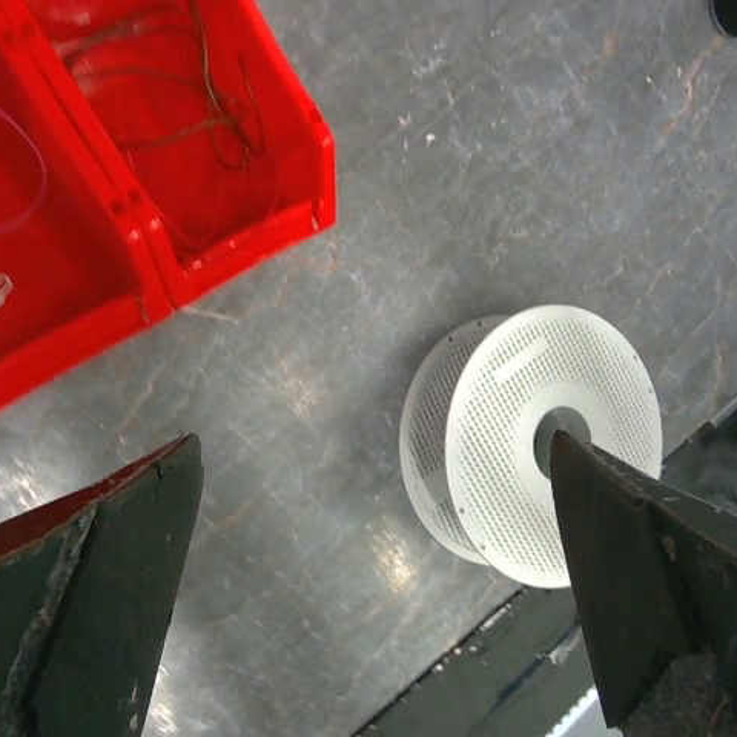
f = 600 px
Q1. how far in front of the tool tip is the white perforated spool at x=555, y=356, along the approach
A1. 7.9 inches

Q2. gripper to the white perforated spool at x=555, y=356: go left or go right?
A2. right

